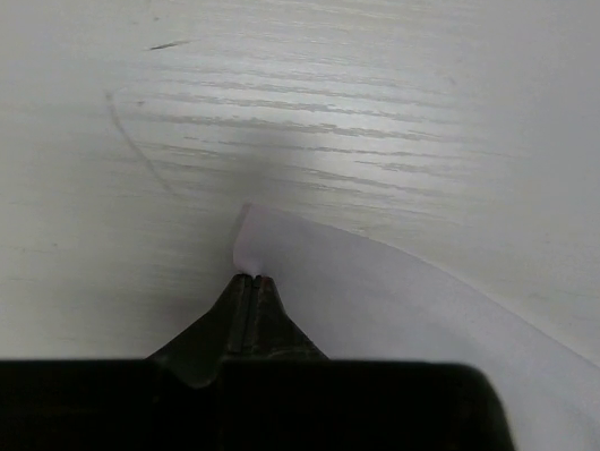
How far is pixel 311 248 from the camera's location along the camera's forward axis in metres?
0.150

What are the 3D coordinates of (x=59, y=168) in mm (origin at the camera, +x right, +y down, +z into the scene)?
(-77, -18, 138)

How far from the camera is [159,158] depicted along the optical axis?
0.460 ft

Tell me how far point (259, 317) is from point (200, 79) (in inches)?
3.09

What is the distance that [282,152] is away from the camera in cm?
14.3

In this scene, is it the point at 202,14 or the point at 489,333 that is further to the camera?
the point at 489,333

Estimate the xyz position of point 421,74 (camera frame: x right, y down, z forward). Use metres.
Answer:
(0.038, -0.047, 0.143)

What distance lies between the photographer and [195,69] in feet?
0.450

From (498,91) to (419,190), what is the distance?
4.0cm

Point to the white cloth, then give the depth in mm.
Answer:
[402,323], 158 mm

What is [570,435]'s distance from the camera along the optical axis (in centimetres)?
16.7

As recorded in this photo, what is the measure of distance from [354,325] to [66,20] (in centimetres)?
13.6

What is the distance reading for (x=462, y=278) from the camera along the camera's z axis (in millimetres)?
155

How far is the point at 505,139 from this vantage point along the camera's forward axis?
148 millimetres

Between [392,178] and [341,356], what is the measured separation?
6.5 cm

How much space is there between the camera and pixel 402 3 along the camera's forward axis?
5.49 inches
